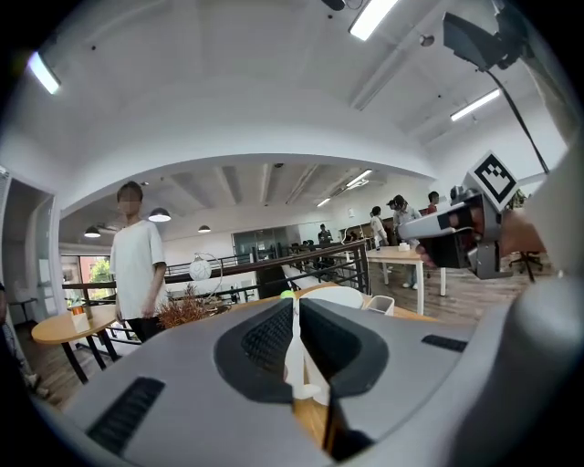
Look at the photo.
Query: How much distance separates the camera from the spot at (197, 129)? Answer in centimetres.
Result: It's roughly 122.7 cm from the lens.
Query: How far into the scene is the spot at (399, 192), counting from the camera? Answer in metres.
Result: It's roughly 4.050 m from the lens.
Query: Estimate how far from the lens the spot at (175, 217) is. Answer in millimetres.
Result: The camera is 5226 mm from the spot at (175, 217).
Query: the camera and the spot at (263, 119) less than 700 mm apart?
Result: nope
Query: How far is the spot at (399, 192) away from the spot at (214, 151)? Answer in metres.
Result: The distance is about 5.384 m.
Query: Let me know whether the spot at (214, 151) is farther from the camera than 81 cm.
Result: yep
